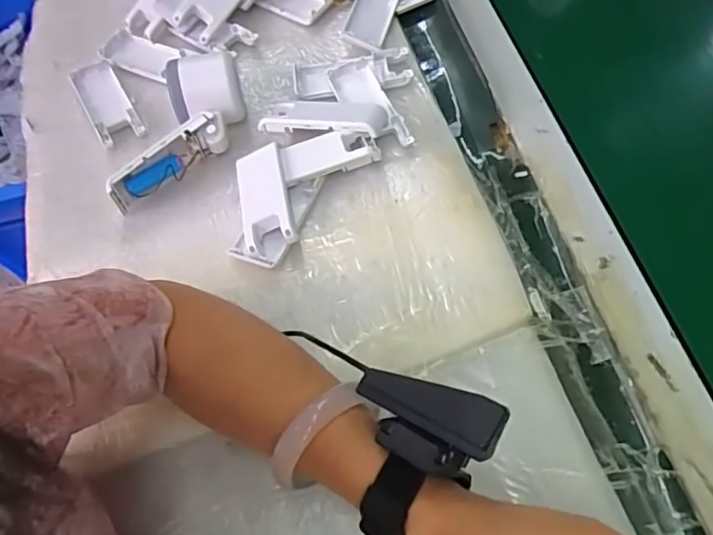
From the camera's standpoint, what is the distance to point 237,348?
330 millimetres

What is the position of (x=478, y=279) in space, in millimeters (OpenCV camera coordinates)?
(86, 9, 410)

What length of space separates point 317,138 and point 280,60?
0.412ft

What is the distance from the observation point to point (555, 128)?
49.1 cm

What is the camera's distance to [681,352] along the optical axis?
385mm

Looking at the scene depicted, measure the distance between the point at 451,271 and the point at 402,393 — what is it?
5.90 inches

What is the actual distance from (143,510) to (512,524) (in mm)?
213

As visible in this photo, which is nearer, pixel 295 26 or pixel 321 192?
pixel 321 192

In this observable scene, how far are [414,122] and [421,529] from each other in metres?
0.325

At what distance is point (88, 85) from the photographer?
53.6cm

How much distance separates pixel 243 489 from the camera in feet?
1.192

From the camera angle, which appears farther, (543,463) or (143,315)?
(543,463)

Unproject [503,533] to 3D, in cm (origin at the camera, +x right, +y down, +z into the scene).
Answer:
(6.3, 11.5, 24.8)

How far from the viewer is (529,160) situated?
1.544 feet

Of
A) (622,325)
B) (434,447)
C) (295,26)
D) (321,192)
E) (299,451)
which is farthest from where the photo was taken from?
(295,26)

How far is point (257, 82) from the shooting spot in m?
0.534

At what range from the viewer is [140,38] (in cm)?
56.8

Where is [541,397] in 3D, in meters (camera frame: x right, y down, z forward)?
(0.120, 0.085, 0.376)

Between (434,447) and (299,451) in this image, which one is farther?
(299,451)

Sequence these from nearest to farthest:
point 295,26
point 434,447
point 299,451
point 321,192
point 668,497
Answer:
point 434,447 → point 299,451 → point 668,497 → point 321,192 → point 295,26

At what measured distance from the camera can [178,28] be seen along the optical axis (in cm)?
56.0

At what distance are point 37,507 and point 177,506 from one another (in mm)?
100

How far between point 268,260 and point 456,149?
0.598 feet
